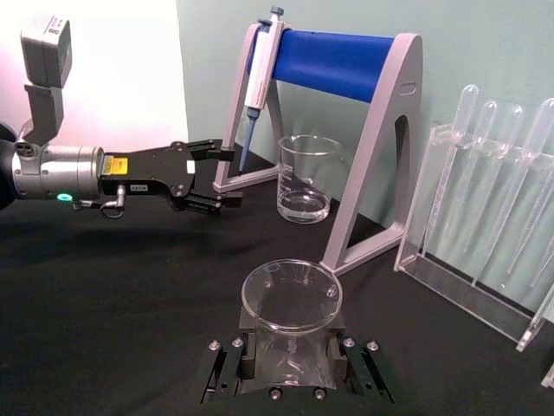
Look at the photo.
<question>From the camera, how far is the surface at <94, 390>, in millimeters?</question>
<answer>284</answer>
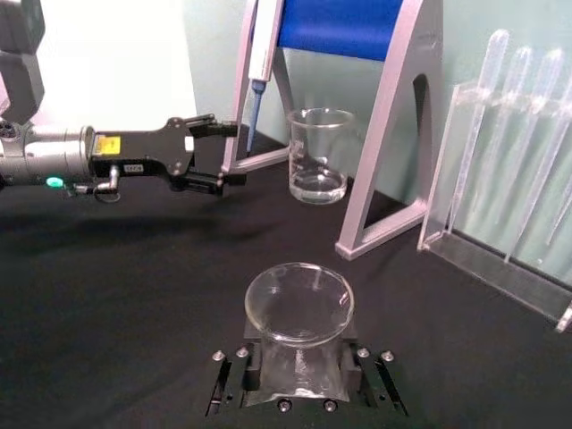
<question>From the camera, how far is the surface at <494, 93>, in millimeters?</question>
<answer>314</answer>
